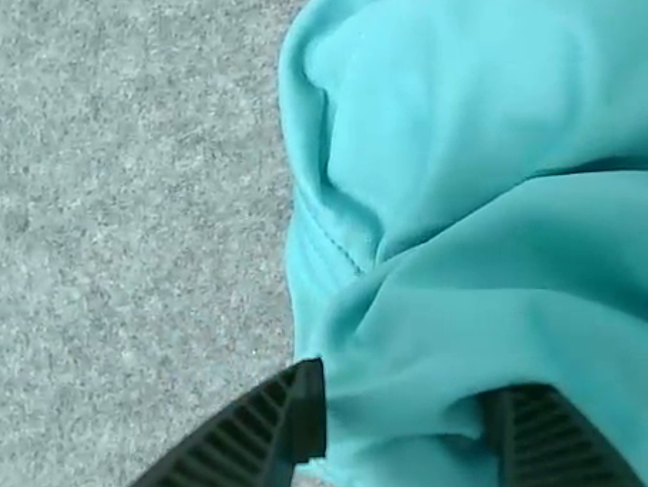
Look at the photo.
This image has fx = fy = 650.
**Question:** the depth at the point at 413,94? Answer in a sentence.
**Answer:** Its depth is about 0.147 metres.

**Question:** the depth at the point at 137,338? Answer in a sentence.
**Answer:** Its depth is about 0.192 metres.

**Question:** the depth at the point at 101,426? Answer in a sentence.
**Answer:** Its depth is about 0.197 metres.

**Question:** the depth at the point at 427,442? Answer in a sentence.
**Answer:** Its depth is about 0.130 metres.

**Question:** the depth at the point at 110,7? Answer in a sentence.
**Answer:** Its depth is about 0.183 metres.

